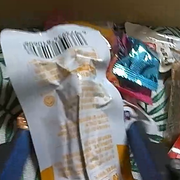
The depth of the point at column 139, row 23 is 9 inches.
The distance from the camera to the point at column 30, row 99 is 4 inches.
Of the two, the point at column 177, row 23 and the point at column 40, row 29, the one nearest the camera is the point at column 40, row 29.
